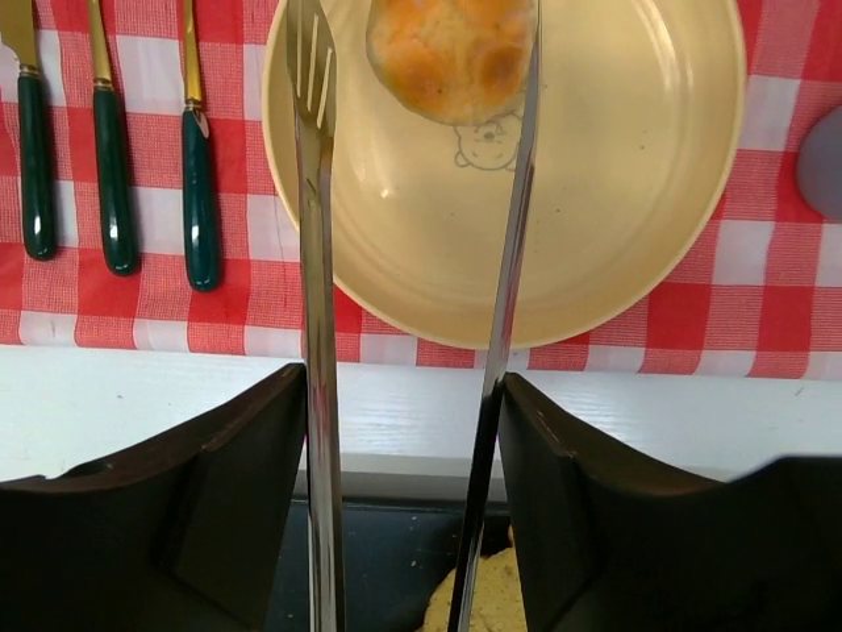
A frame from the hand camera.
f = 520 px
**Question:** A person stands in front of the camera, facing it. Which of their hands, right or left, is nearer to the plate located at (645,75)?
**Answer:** left

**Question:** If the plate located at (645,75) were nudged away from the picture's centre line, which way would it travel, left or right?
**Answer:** right

